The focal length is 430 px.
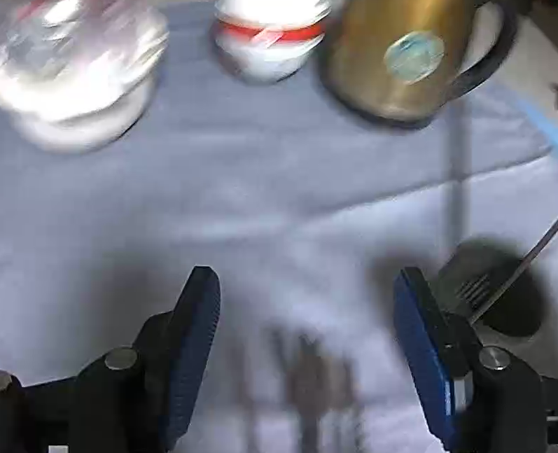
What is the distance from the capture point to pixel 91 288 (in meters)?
0.315

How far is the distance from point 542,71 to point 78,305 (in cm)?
243.1

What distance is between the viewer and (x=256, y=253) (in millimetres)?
358

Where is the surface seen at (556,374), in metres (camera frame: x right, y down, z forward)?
(0.248, 0.145, 0.317)

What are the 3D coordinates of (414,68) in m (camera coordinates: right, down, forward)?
(0.138, -0.158, 0.401)

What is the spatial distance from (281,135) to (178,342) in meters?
0.372

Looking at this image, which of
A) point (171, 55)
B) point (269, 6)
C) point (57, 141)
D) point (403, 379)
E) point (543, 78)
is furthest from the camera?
point (543, 78)

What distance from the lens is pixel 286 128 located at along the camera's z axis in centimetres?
45.0

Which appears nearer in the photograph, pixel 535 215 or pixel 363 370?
pixel 363 370

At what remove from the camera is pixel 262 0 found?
40.5 centimetres

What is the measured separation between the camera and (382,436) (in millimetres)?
281

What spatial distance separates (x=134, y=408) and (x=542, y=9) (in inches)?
131.34

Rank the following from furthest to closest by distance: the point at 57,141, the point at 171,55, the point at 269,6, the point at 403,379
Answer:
the point at 171,55 → the point at 269,6 → the point at 57,141 → the point at 403,379

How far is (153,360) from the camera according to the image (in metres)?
0.085

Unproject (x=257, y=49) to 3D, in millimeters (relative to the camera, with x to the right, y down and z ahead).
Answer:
(-24, -184, 424)

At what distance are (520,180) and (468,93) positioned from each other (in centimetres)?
16.6

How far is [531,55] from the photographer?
2.009 metres

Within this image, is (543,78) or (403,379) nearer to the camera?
(403,379)

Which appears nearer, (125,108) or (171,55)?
(125,108)

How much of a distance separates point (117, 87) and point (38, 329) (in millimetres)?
207

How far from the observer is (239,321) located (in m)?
0.321

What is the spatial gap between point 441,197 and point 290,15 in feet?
0.811

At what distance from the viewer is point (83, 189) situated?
0.368 meters
